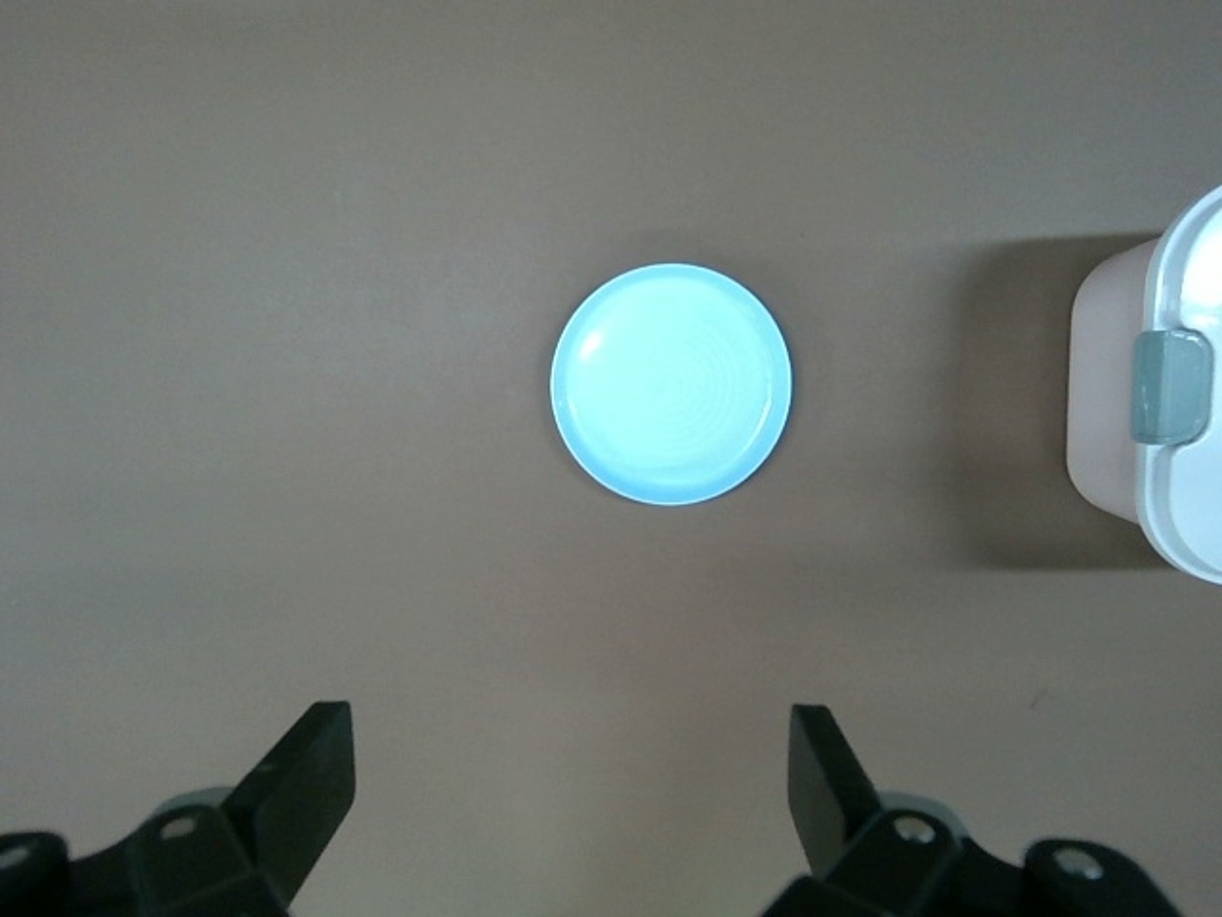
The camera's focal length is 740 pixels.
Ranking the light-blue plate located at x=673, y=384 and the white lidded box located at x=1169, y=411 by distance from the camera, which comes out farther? That would be the light-blue plate.
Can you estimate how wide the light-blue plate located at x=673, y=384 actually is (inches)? Best guess: 7.3 inches.
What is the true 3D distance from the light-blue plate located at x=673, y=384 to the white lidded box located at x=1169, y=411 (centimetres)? I get 32.0 centimetres.
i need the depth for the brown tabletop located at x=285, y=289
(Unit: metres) 0.600 metres.
